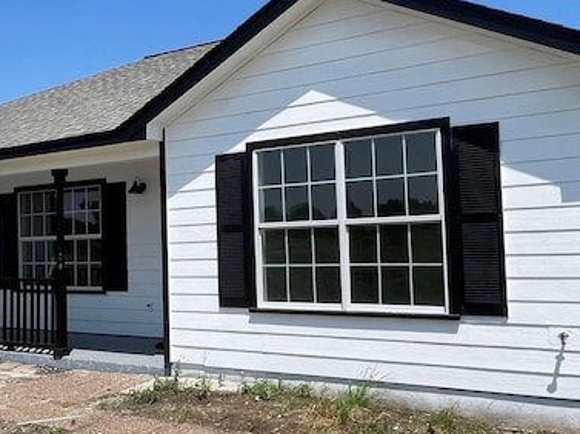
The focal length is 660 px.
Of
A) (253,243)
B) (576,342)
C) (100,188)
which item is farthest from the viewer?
(100,188)

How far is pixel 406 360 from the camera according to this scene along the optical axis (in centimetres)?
601

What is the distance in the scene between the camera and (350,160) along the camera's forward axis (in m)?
6.20

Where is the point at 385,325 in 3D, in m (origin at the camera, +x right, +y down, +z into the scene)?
(0.85, 0.97, 6.08)

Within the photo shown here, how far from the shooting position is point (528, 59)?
546cm

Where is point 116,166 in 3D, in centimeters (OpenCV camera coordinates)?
(-259, -75, 959)

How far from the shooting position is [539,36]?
522 centimetres

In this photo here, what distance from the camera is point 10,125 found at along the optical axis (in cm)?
1028

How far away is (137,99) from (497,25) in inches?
215

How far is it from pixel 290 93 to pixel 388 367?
2.75m

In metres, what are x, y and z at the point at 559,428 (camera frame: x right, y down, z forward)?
(2.05, 1.61, 5.35)

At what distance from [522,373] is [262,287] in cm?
251

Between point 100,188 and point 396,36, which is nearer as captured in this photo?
point 396,36

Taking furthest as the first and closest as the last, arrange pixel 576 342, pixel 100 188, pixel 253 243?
1. pixel 100 188
2. pixel 253 243
3. pixel 576 342

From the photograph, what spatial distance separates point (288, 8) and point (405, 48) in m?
1.20

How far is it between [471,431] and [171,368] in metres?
3.38

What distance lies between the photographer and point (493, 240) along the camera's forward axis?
5551mm

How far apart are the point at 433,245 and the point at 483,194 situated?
61cm

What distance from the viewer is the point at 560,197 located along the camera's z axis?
5345 millimetres

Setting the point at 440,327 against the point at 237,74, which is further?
the point at 237,74

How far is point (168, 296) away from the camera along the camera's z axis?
24.0ft

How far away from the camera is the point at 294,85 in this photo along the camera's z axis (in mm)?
6494
